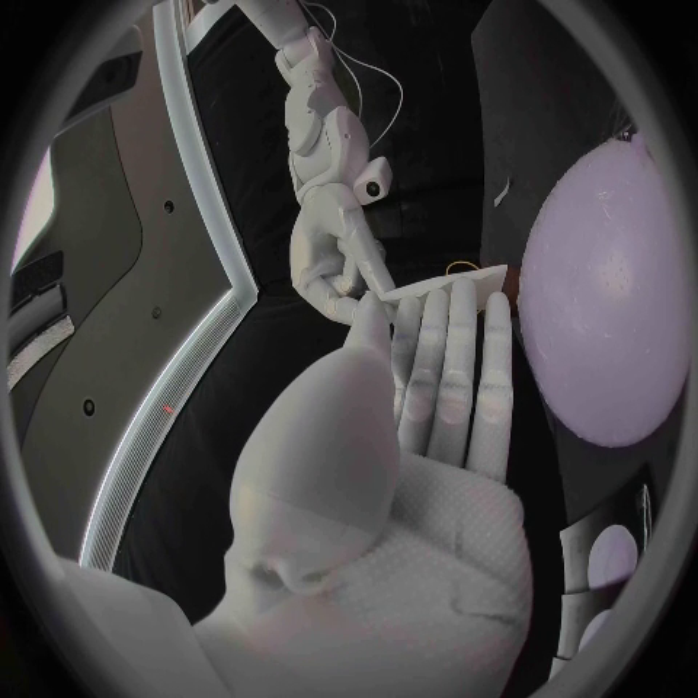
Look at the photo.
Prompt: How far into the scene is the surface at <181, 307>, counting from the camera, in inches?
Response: 40.5

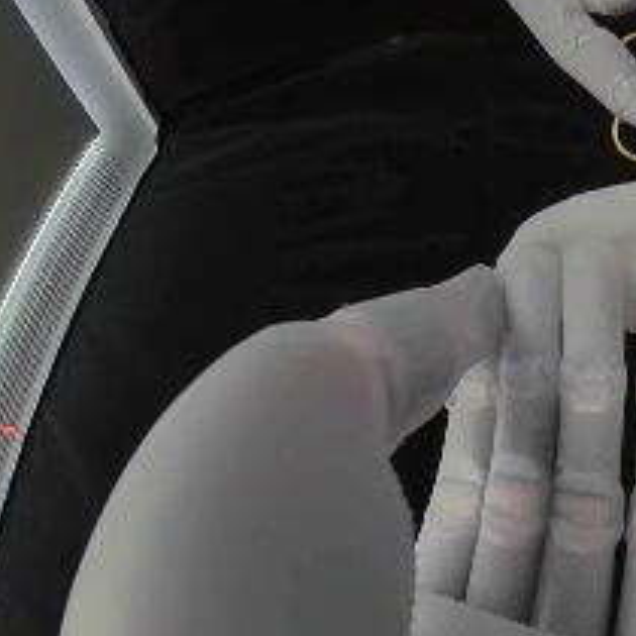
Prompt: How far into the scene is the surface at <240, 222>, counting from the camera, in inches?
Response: 44.5

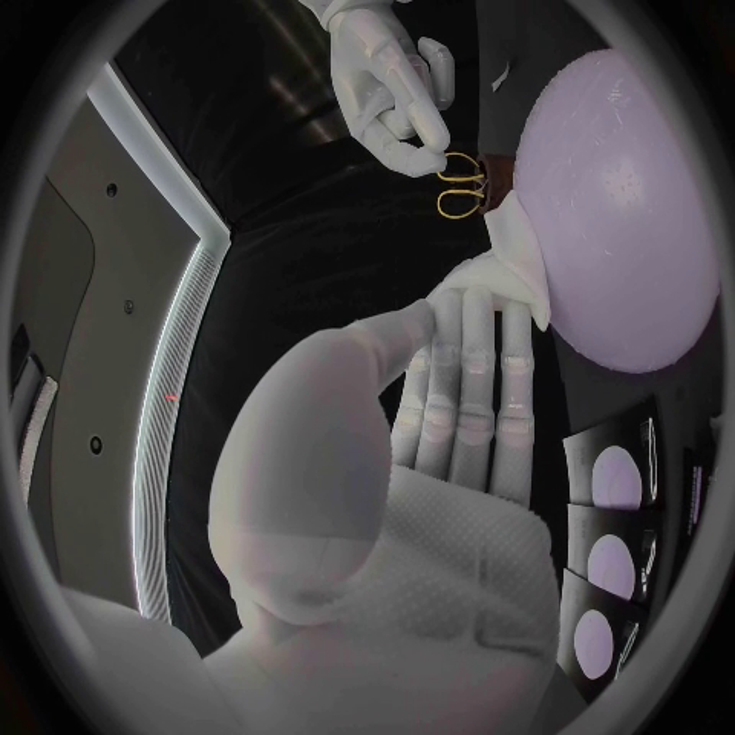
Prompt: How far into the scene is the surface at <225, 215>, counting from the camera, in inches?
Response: 48.4

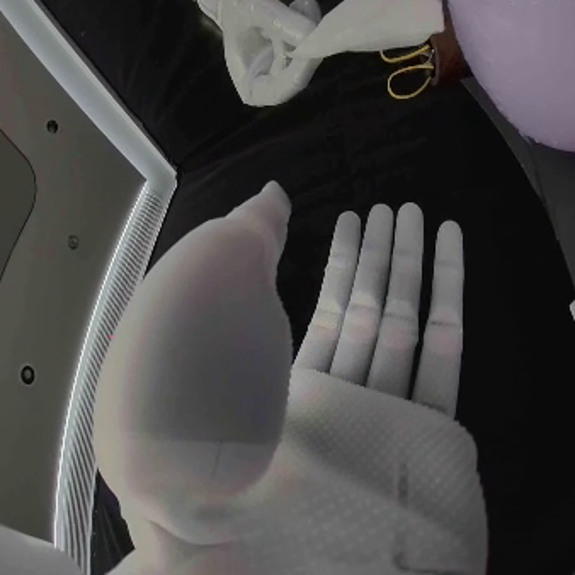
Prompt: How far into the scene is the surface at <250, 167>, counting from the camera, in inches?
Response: 43.5

